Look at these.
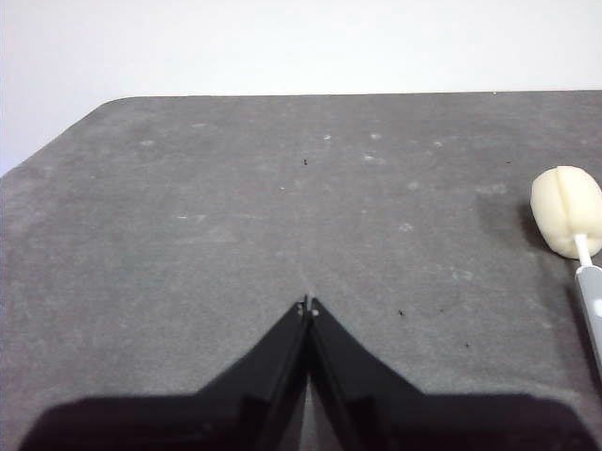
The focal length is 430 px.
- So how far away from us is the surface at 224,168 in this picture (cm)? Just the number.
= 49.7
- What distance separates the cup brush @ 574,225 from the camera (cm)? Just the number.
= 32.2
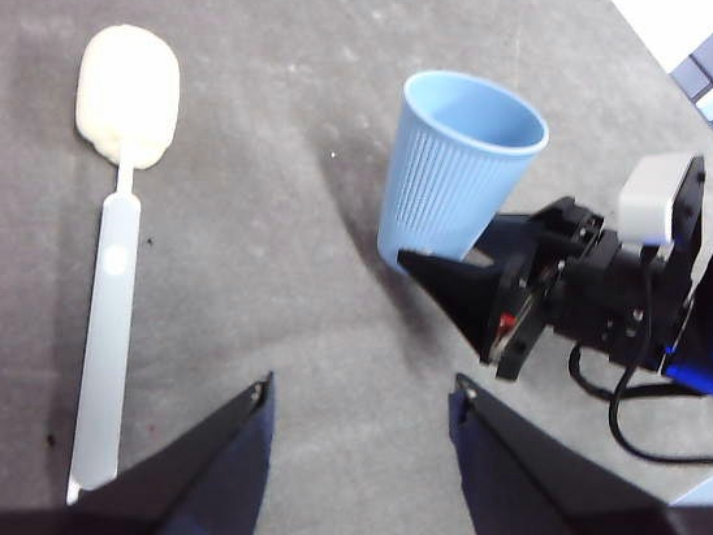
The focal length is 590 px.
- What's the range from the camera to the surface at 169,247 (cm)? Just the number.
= 34.4
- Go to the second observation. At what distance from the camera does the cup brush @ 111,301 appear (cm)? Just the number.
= 29.3
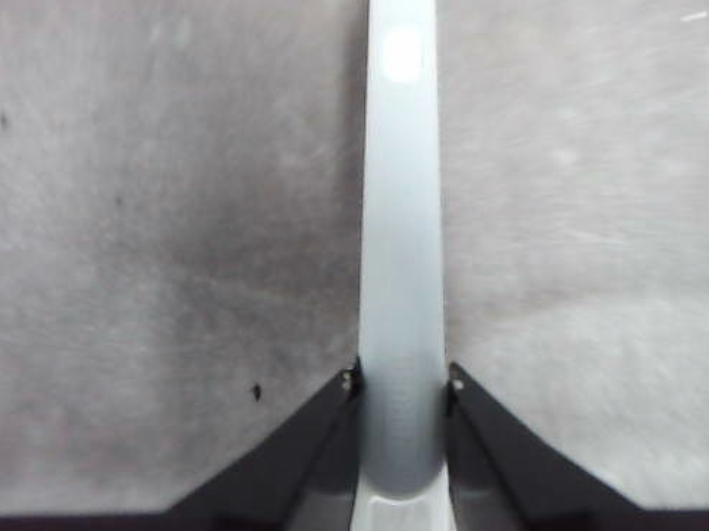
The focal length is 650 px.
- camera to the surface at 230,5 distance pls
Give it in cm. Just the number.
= 26.4
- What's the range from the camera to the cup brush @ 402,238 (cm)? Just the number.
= 12.3
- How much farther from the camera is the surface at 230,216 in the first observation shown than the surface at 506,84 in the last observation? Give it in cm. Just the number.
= 13.0
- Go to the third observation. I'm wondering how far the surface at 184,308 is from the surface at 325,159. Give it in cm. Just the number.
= 7.6
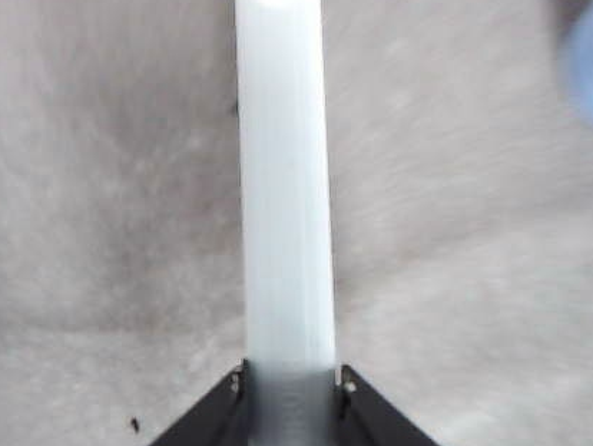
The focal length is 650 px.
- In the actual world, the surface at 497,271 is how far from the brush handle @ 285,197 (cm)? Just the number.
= 15.5
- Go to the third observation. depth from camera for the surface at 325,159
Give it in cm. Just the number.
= 24.8
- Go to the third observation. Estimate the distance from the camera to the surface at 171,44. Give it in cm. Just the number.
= 25.2
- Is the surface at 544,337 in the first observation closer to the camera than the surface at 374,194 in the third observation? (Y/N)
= N
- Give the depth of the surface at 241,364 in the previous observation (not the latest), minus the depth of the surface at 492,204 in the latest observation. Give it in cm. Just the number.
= -4.4
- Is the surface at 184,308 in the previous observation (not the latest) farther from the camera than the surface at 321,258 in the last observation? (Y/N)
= Y
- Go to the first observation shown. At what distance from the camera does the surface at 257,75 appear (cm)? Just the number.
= 71.7
